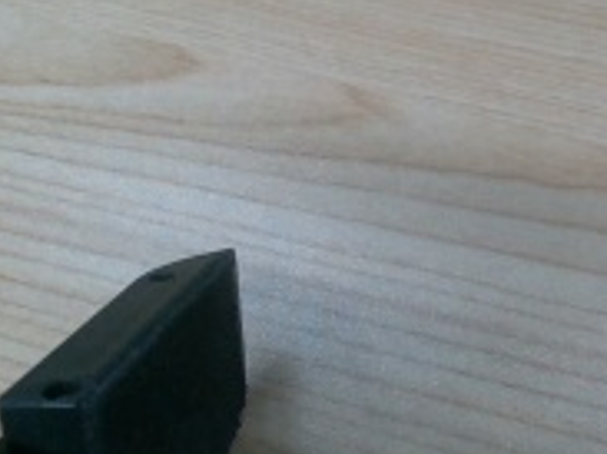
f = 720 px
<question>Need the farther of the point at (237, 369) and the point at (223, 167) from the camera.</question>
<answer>the point at (223, 167)</answer>
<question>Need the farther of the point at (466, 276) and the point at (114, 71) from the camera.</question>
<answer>the point at (114, 71)</answer>
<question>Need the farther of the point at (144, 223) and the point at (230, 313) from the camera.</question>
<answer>the point at (144, 223)</answer>
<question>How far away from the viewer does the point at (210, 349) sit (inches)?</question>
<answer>about 3.2 in</answer>
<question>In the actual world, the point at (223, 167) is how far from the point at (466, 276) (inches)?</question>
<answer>about 1.8 in</answer>
